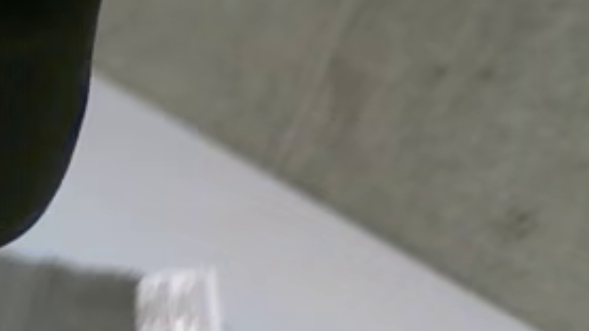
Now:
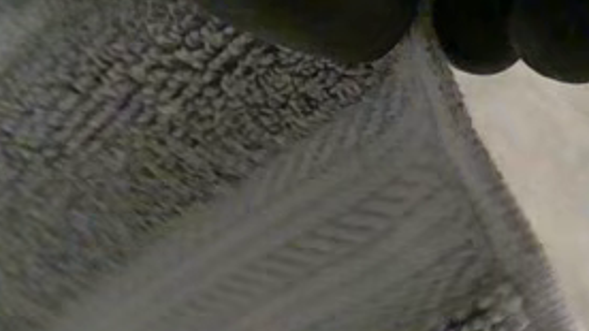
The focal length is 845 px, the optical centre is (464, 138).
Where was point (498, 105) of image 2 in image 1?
out of view
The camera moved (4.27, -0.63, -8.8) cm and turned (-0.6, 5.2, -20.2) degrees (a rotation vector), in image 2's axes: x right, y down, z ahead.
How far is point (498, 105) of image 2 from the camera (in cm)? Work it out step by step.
Match in image 1: out of view, so can't triangulate
Estimated depth ~ 73.8 cm
